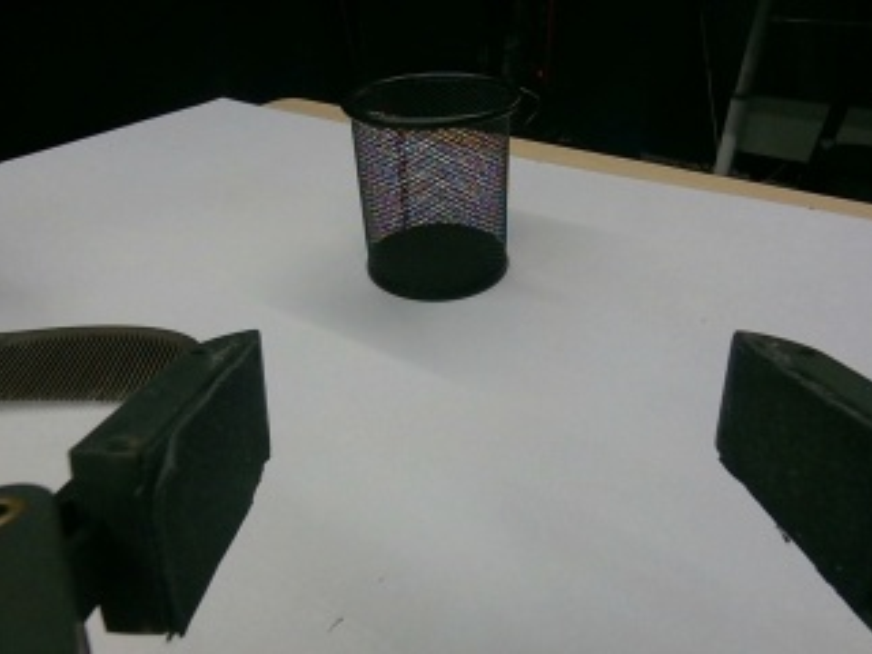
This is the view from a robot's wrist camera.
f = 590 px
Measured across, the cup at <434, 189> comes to 74 millimeters.
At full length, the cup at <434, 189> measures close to 124 millimeters.
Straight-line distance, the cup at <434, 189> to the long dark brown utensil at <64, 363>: 195 millimeters.
